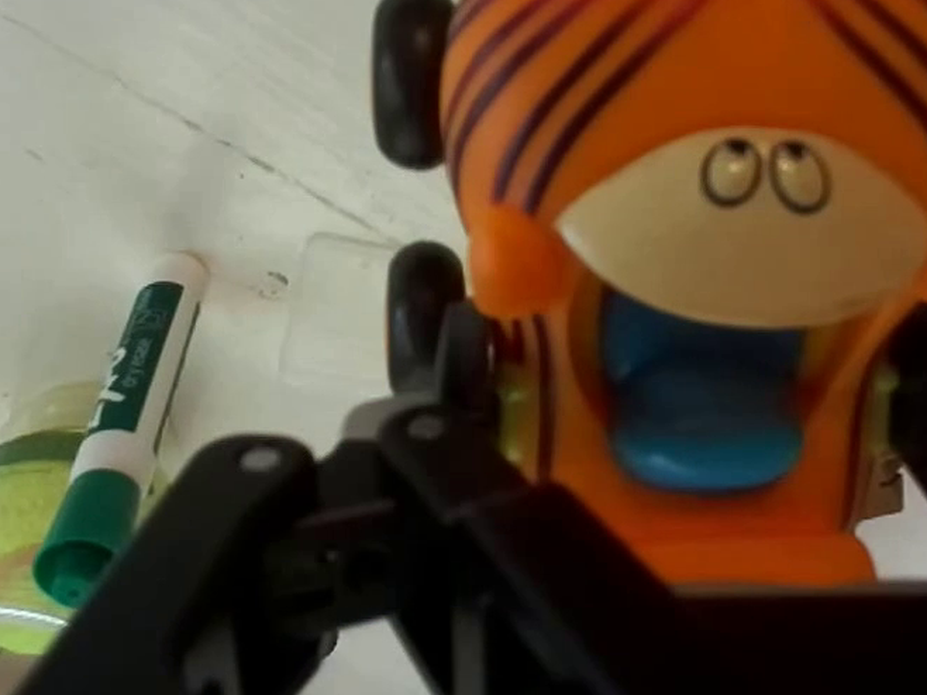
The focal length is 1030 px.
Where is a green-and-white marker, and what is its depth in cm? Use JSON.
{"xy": [116, 457], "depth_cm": 22.8}
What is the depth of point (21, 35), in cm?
26.8
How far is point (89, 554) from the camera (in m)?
0.206
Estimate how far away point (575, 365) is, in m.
0.138
